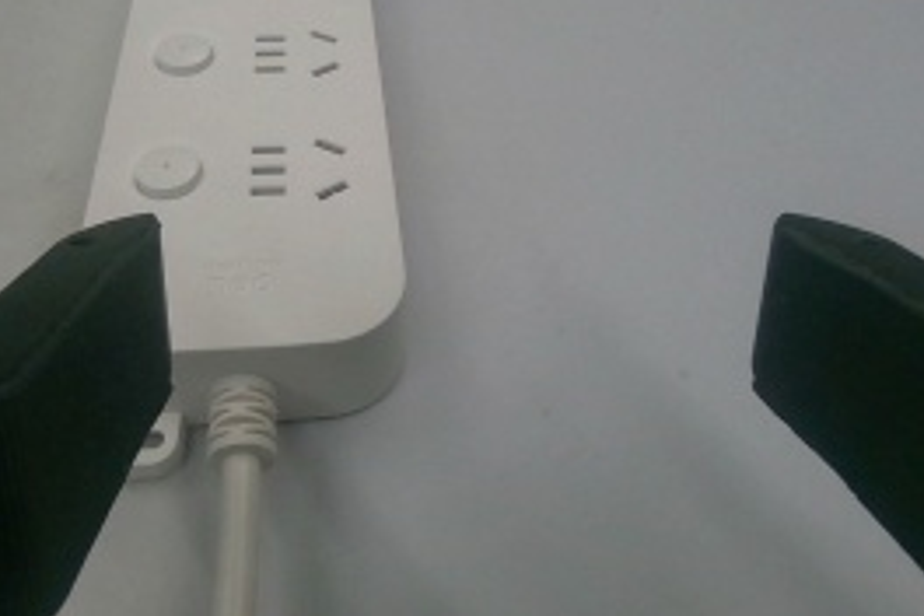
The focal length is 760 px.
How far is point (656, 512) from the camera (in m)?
0.159
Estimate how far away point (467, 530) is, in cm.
15.4
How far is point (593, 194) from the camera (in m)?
0.219
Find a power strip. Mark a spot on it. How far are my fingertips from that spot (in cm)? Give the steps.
Where the fingertips would meet: pixel (437, 250), depth ~ 11.2 cm
Power strip: pixel (246, 131), depth ~ 18.1 cm
Ahead = object depth - fingertip depth = 18.1 - 11.2 = 6.9 cm
Right of the fingertips ~ -4.0 cm
Down from the fingertips ~ -2.4 cm
Distance = sqrt(ahead**2 + right**2 + down**2) = sqrt(6.9**2 + (-4.0)**2 + (-2.4)**2) = 8.3 cm
